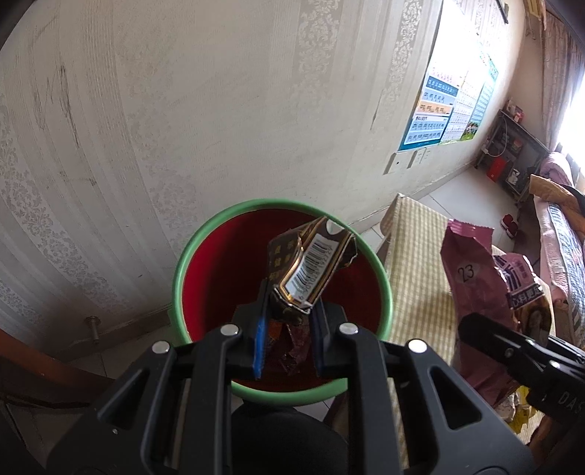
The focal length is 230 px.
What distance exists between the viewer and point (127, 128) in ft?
0.714

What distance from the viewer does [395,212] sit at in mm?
373

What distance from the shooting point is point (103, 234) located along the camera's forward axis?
0.977ft

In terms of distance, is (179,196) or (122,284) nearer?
(179,196)

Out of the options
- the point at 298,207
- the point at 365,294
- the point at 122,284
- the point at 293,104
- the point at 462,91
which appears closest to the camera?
the point at 365,294

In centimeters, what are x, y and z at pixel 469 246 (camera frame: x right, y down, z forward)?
(10.5, 0.6, 10.5)

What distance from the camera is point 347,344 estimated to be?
0.239 feet

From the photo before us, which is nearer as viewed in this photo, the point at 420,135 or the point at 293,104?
the point at 293,104

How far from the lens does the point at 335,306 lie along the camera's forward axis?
0.312 feet

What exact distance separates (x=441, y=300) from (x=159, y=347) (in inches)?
12.87

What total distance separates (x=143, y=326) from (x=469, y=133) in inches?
75.19

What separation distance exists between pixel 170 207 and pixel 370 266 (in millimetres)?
333

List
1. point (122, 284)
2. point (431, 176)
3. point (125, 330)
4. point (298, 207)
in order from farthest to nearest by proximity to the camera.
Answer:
point (431, 176), point (125, 330), point (122, 284), point (298, 207)

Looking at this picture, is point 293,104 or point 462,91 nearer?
point 293,104

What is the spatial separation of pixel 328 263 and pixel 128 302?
0.568 m

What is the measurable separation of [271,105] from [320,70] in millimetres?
110

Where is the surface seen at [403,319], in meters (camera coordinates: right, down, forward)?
(0.136, 0.102, 0.244)

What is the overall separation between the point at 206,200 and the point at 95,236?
22.6 centimetres

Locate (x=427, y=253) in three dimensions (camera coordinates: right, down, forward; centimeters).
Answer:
(21.5, 2.7, 31.7)

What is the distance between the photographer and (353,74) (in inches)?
13.73

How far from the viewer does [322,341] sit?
0.246 feet

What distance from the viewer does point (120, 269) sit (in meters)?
0.370

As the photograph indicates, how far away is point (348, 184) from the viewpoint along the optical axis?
2.074ft
